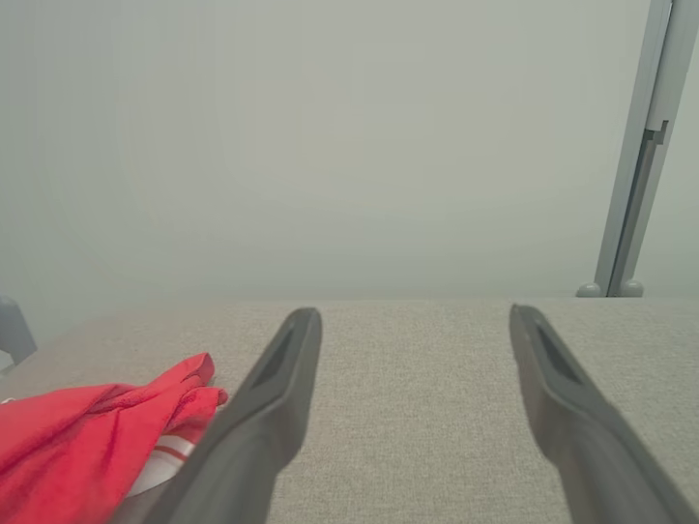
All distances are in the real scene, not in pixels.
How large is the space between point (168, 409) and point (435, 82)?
53.2cm

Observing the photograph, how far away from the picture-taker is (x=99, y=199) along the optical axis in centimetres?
74.8

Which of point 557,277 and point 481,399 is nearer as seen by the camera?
point 481,399

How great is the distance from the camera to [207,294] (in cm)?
79.8

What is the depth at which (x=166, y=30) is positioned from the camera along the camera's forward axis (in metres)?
0.65

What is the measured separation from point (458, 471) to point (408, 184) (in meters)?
0.50

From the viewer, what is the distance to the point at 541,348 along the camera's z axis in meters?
0.09

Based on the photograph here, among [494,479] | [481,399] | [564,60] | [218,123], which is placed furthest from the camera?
[218,123]

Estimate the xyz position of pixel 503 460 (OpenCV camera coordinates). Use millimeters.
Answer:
(92, 120, 271)

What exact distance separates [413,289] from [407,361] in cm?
40.4

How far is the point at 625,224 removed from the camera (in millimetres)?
712

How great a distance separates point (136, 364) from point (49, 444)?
0.17 metres

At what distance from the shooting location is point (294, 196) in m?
0.72

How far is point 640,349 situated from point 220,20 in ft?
2.01

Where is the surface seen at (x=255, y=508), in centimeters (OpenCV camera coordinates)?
(-1.3, 3.5, 6.9)

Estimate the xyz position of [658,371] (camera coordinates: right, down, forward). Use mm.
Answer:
(236, 84, 330)

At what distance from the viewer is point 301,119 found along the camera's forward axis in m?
0.68

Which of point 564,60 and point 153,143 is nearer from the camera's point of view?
point 564,60

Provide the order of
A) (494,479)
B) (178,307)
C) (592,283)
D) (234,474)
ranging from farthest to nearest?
1. (592,283)
2. (178,307)
3. (494,479)
4. (234,474)

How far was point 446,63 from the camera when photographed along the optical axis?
2.072ft

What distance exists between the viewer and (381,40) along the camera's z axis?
24.78 inches

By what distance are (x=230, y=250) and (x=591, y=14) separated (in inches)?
23.89

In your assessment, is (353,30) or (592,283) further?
(592,283)
